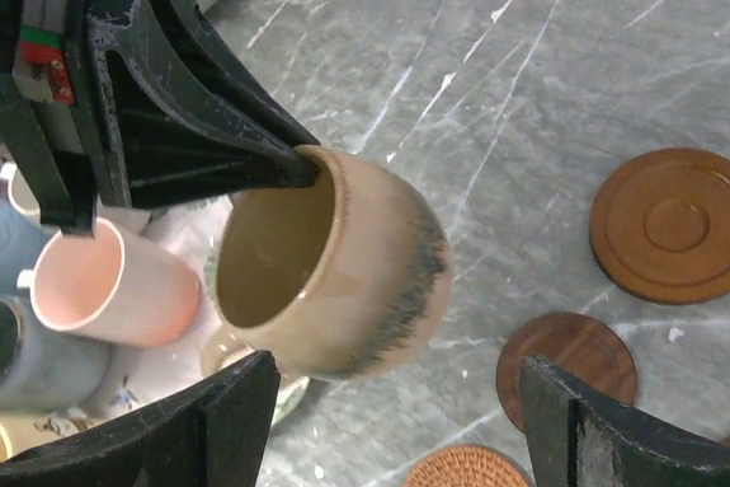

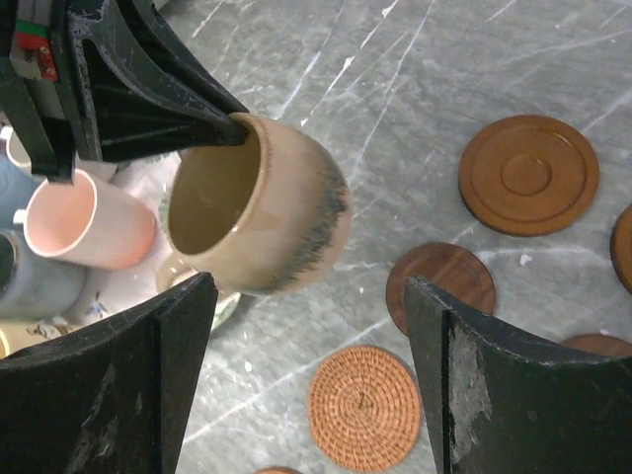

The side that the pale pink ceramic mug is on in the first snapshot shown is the left.
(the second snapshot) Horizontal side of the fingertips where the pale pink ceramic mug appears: left
